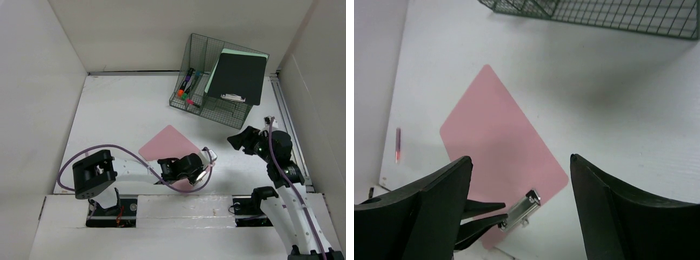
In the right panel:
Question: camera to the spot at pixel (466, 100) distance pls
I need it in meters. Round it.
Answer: 0.49m

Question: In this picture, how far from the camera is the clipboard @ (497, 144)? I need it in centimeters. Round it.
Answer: 41cm

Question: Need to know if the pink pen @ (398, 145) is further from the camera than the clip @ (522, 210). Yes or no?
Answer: yes

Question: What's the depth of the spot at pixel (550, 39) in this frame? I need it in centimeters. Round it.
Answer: 36cm

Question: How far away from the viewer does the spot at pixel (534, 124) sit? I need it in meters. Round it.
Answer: 0.36m

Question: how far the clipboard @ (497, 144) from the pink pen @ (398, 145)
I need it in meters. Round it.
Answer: 0.44m

